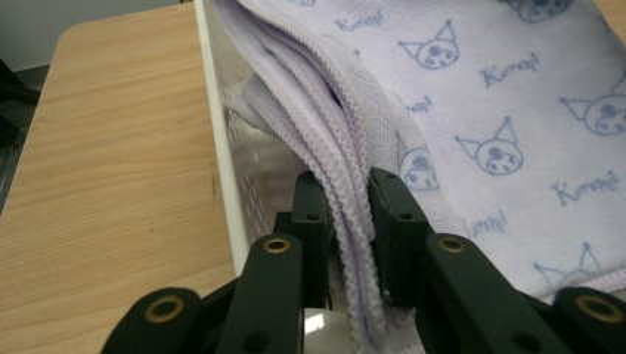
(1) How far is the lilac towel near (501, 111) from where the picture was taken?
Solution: roughly 16.3 centimetres
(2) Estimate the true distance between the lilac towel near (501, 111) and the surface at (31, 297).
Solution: roughly 28.5 centimetres
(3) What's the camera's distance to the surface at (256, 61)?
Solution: roughly 11.0 centimetres
